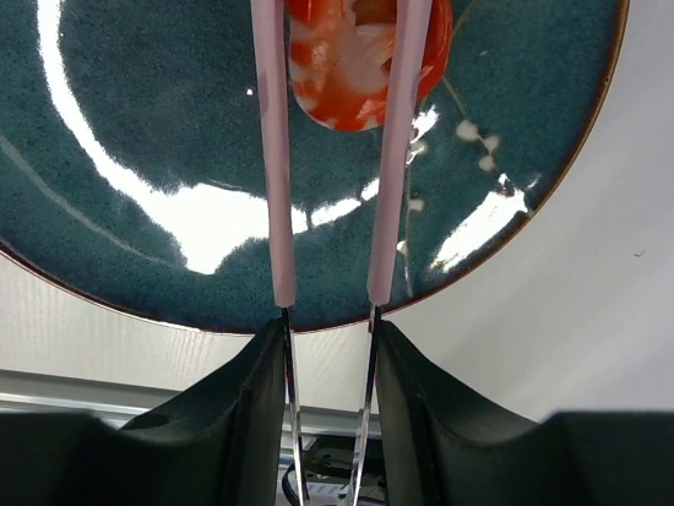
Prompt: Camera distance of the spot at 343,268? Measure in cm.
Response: 20.6 cm.

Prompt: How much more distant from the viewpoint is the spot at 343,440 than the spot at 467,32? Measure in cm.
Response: 21.9 cm.

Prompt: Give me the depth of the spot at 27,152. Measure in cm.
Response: 15.8 cm.

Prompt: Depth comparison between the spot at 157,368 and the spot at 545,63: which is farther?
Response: The spot at 157,368.

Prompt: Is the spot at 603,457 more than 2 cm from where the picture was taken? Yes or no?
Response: Yes.

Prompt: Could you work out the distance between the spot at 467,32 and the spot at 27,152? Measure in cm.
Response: 14.6 cm.

